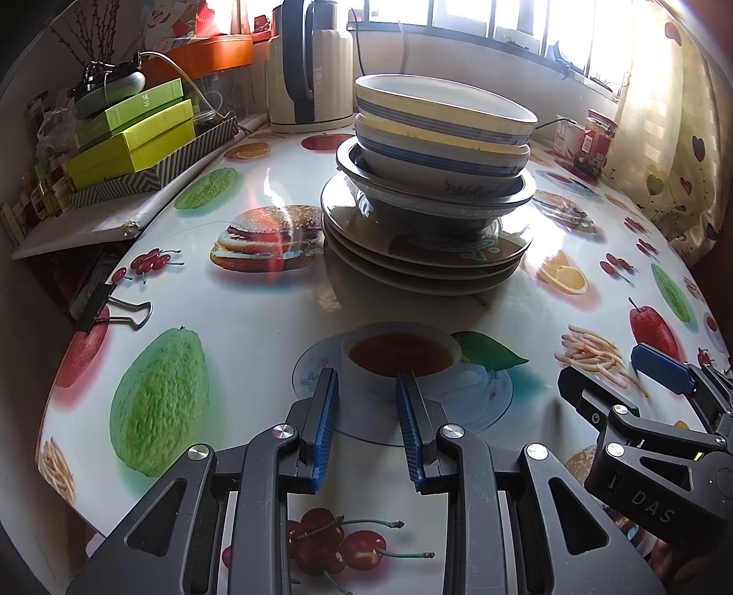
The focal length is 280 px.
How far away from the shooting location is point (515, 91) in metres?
0.445

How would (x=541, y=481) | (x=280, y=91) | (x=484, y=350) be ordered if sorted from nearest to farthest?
(x=541, y=481) < (x=484, y=350) < (x=280, y=91)

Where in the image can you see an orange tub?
[206,51]

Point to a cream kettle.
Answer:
(312, 69)

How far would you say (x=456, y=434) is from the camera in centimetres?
7.5

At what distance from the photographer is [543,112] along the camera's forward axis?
1.520 ft

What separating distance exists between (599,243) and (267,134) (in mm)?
491

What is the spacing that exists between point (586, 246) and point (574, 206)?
97mm

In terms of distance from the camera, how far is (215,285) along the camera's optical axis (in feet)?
0.557

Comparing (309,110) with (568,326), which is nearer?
(568,326)

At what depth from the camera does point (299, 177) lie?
10.40 inches

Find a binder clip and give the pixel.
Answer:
(115, 311)

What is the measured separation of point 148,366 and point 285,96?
410mm

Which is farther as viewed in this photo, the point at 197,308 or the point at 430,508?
the point at 197,308

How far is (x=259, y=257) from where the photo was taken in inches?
7.34

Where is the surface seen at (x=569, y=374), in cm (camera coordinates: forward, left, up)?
(11.4, -10.6, -3.5)

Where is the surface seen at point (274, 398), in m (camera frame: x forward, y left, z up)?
(0.125, 0.043, -0.044)

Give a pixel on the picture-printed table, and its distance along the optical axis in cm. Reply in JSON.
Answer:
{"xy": [257, 330], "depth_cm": 14.9}

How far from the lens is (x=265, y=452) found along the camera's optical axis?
6.7 centimetres

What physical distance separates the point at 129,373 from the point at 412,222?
0.194 metres

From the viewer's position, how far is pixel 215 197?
244 millimetres
